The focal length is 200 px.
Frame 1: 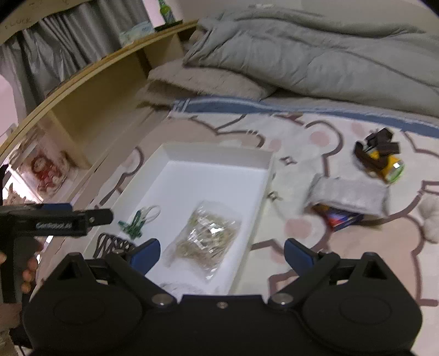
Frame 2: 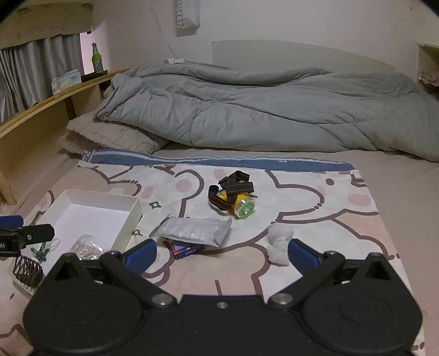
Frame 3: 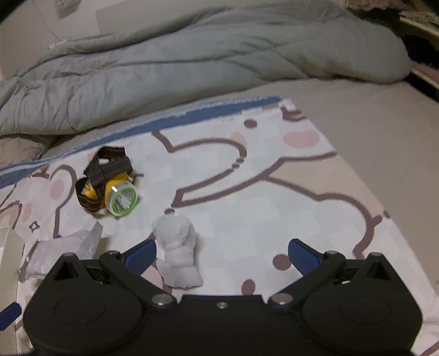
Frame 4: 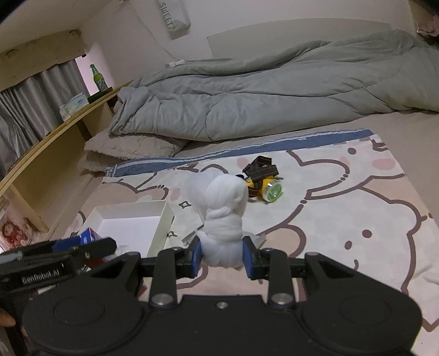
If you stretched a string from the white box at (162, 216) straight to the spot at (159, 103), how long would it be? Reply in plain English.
Going straight from the white box at (162, 216) to the spot at (159, 103) covers 49.5cm.
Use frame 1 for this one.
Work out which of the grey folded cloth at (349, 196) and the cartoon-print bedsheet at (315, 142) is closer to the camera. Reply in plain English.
Comparing the grey folded cloth at (349, 196) and the cartoon-print bedsheet at (315, 142), the smaller distance from the camera belongs to the grey folded cloth.
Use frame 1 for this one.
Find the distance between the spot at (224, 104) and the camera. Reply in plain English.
Along the camera's viewing axis, the spot at (224, 104) is 57.0cm out.
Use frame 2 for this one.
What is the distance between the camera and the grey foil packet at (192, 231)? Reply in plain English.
The photo places the grey foil packet at (192, 231) at a depth of 36.9cm.
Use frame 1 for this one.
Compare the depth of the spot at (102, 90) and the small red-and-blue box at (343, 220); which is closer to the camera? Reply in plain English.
Of the spot at (102, 90) and the small red-and-blue box at (343, 220), the camera is closer to the small red-and-blue box at (343, 220).
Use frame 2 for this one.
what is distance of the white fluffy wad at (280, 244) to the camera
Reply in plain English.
The z-distance from the camera to the white fluffy wad at (280, 244) is 33.9cm.
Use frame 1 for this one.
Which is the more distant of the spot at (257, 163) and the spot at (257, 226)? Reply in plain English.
Looking at the spot at (257, 163) and the spot at (257, 226), the one further back is the spot at (257, 163).
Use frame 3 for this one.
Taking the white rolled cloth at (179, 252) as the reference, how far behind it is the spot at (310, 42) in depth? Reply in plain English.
Along the optical axis, the spot at (310, 42) lies beyond the white rolled cloth at (179, 252) by 28.9cm.
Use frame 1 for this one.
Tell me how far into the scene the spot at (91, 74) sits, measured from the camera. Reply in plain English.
The estimated depth of the spot at (91, 74) from the camera is 48.4cm.
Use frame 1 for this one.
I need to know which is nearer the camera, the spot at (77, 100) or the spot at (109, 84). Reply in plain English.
Comparing how far the spot at (77, 100) and the spot at (109, 84) are from the camera, the nearer is the spot at (77, 100).
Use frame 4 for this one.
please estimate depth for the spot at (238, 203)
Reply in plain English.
The camera's distance to the spot at (238, 203) comes out to 13.2cm.
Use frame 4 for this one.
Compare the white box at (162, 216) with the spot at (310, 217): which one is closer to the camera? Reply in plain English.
In the depth comparison of the white box at (162, 216) and the spot at (310, 217), the closer one is the spot at (310, 217).
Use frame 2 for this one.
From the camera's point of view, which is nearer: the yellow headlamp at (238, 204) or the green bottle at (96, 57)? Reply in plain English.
Of the yellow headlamp at (238, 204) and the green bottle at (96, 57), nearest the camera position is the yellow headlamp.
